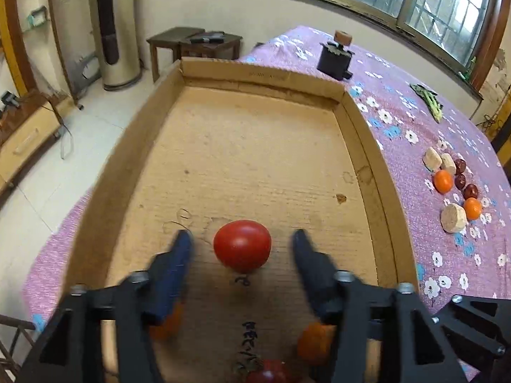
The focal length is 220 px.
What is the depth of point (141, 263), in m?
0.122
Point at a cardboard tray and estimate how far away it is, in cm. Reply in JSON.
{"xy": [225, 142], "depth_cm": 19.4}
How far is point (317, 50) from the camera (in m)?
0.437
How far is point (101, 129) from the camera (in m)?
1.256
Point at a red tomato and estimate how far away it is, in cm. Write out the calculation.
Position in the image: (243, 243)
Endpoints: (230, 268), (254, 221)
Size in the image = √((254 − 230)² + (268 − 221)²) = 53 px
Real size ≈ 2.9 cm
Depth = focal length × real size ÷ size in the image = 220 × 2.9 ÷ 53 = 12.0 cm
